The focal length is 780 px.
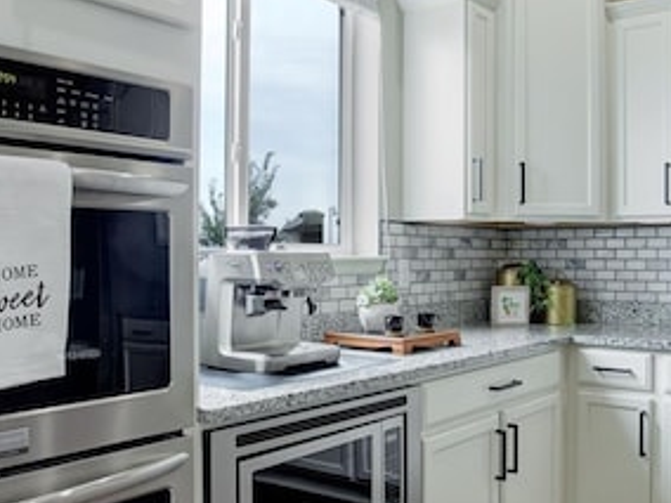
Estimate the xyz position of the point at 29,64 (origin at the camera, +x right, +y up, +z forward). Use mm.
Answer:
(-516, 317, 1374)

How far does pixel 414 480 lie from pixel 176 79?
135cm

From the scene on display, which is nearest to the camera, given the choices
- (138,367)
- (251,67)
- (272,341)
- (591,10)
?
(138,367)

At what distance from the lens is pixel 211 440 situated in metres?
1.70

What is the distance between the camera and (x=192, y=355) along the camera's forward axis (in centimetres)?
163

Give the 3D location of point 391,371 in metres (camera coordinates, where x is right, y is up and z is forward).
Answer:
(0.16, -0.34, 2.20)

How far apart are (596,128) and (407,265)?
1.03m

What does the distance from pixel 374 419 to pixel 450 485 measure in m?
0.50

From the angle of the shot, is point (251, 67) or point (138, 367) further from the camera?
point (251, 67)

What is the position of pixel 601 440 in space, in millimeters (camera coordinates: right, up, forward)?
(1066, -756, 3033)

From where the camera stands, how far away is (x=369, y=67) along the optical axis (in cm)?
329

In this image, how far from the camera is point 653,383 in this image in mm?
2906

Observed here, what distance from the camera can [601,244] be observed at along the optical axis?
3.69 m

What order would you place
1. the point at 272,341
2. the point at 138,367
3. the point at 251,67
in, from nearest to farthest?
the point at 138,367 < the point at 272,341 < the point at 251,67

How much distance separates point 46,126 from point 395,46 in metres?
2.23

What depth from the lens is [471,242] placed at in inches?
148

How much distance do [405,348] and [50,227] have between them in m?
1.48

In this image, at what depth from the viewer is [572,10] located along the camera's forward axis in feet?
11.0

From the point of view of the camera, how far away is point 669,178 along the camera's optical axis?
3.21 m

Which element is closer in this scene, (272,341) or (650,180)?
(272,341)

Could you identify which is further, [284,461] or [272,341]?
[272,341]

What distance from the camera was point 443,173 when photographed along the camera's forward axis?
3278 millimetres

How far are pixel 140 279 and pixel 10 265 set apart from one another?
0.28 m
